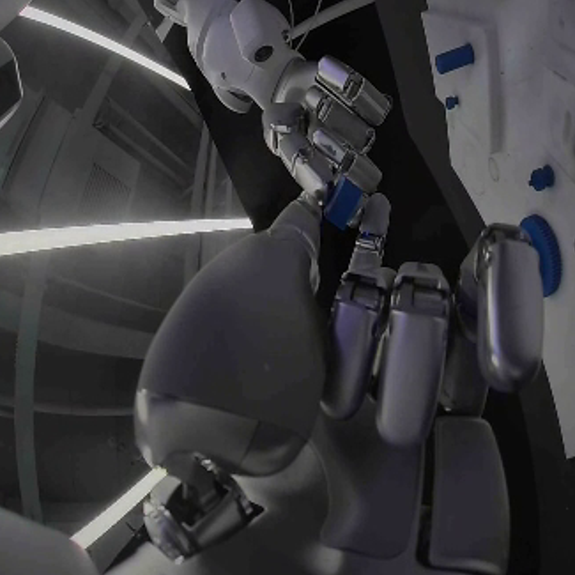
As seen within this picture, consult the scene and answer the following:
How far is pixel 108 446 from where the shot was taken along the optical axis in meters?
1.75

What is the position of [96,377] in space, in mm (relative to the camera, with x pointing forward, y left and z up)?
(1759, 1700, -707)

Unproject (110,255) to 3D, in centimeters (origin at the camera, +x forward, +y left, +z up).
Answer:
(216.7, 187.7, 20.6)

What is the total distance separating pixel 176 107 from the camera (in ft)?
8.88

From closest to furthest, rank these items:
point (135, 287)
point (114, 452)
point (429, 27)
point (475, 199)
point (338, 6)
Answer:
point (429, 27), point (475, 199), point (338, 6), point (114, 452), point (135, 287)

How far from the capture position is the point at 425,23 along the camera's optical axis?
0.20 metres

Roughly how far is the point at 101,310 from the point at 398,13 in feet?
8.94

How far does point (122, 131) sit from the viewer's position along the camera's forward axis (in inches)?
83.60

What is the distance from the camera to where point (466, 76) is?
165 millimetres

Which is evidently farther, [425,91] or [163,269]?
[163,269]

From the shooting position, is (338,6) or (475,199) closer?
(475,199)

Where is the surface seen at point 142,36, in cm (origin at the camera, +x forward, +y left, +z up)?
(209.6, 196.3, 251.5)

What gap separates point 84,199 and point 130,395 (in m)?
1.60

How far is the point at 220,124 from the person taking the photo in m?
1.35

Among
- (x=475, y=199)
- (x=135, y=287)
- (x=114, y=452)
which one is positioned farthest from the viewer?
(x=135, y=287)

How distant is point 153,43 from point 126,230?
2476 mm

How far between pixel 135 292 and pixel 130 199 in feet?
2.77

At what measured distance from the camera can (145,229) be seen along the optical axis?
61.54 inches

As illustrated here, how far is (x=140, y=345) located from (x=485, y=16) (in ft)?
9.19

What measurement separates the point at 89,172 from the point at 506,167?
114.08 inches

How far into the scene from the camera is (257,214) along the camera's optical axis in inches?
68.83

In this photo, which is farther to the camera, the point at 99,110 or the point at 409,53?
the point at 99,110

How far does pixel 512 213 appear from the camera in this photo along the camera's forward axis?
7.14 inches
